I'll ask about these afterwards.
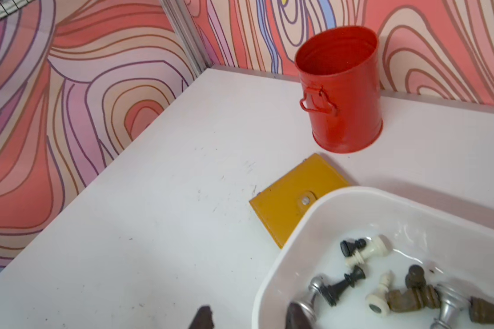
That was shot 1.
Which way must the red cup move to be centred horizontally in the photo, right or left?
Left
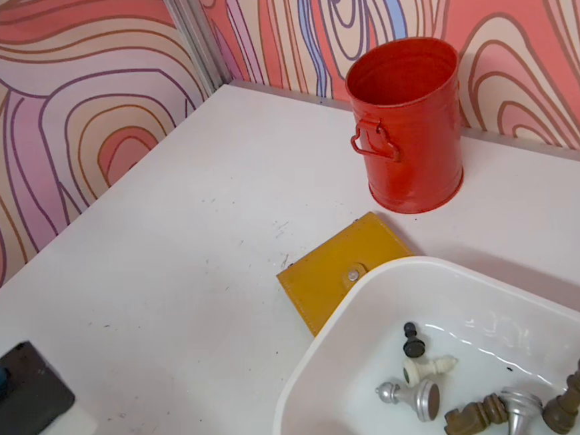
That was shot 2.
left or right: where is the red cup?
Right
